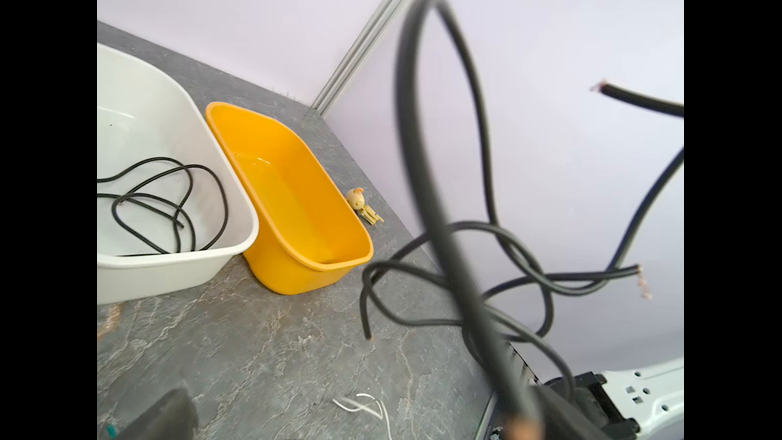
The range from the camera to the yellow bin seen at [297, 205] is 48.0 centimeters.
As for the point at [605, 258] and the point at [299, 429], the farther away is the point at [605, 258].
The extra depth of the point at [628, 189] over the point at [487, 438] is 21.1 centimeters.
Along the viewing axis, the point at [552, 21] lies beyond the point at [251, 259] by 37.1 centimeters.
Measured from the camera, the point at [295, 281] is 32.9 centimeters away.
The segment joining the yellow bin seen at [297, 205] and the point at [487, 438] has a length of 38.8 centimeters.
